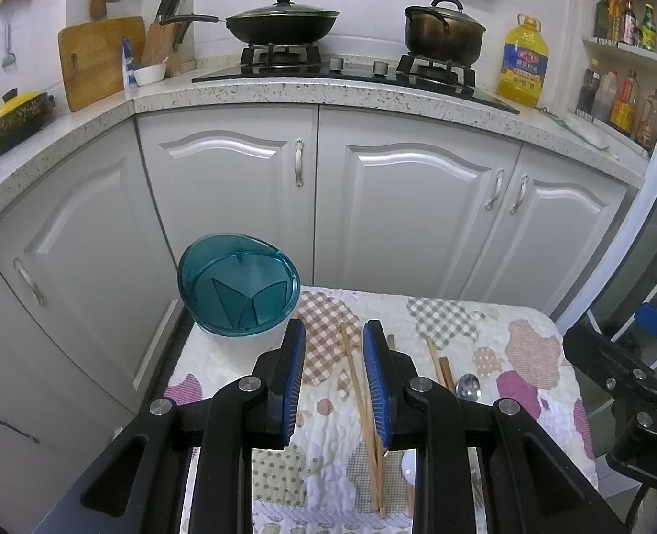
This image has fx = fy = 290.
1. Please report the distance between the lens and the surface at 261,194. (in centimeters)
66.9
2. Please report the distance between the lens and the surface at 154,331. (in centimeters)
77.4
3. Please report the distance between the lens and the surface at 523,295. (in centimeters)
81.8
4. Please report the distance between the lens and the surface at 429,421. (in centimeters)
6.4
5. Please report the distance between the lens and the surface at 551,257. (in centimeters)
69.8
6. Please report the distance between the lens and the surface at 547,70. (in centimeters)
73.3
